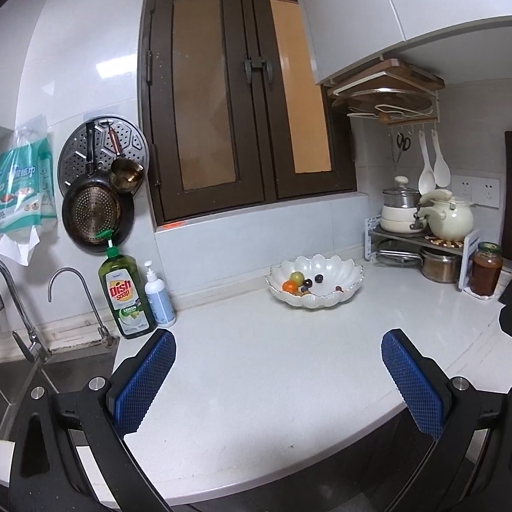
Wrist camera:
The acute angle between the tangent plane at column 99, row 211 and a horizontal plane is 90 degrees.
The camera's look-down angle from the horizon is 18 degrees.
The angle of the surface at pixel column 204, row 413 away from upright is 90 degrees.
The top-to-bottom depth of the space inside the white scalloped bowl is 57 mm.
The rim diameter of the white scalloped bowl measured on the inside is 265 mm.
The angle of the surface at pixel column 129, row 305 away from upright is 1 degree.
